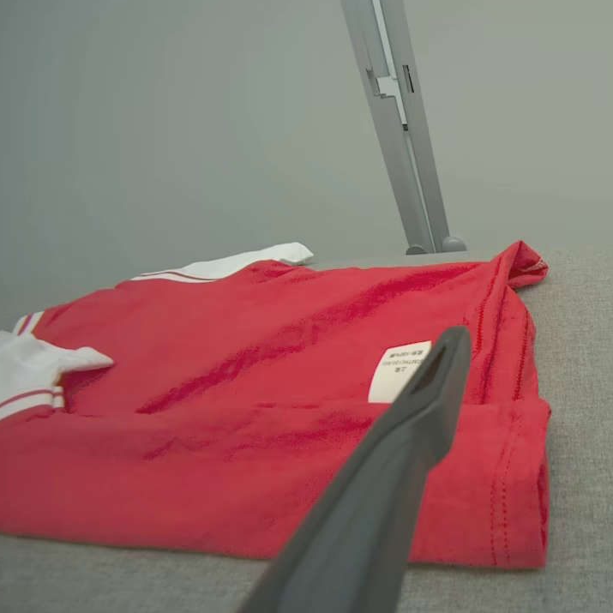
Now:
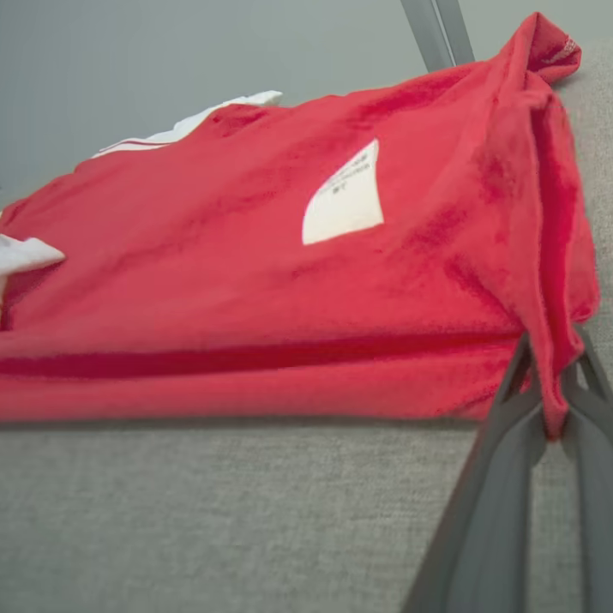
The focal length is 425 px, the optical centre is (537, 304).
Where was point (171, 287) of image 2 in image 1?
[174, 480]
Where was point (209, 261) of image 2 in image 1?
[211, 455]
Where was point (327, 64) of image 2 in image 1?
[313, 218]
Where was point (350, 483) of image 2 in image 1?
out of view
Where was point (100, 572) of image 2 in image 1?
out of view
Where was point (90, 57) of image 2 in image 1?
[80, 183]
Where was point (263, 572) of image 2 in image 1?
out of view
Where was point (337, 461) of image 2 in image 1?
out of view
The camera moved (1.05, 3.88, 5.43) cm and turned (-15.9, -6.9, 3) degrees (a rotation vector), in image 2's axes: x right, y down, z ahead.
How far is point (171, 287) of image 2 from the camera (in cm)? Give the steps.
Match in image 1: (174, 480)
Lens distortion: too large to triangulate
Depth ~ 17.1 cm
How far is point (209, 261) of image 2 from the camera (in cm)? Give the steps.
Match in image 1: (211, 455)
Lens distortion: too large to triangulate
Depth ~ 17.8 cm
